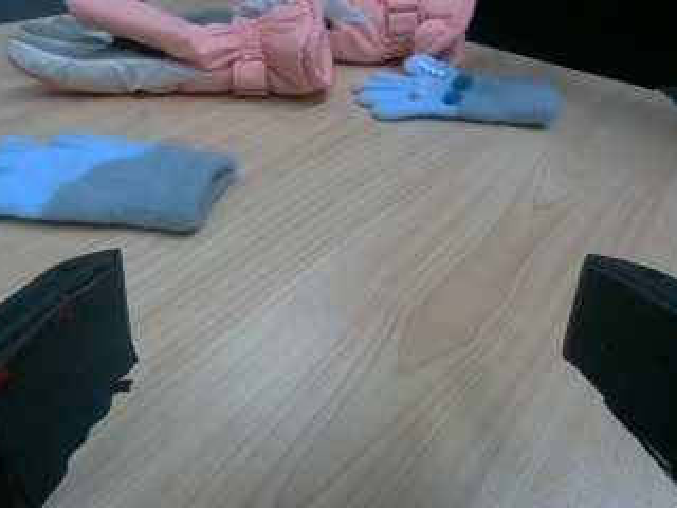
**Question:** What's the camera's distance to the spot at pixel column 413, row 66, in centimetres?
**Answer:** 34.3

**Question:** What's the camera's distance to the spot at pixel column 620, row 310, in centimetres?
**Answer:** 8.1

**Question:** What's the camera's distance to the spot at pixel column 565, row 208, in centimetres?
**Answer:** 23.9

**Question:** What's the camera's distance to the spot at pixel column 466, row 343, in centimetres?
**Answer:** 16.4

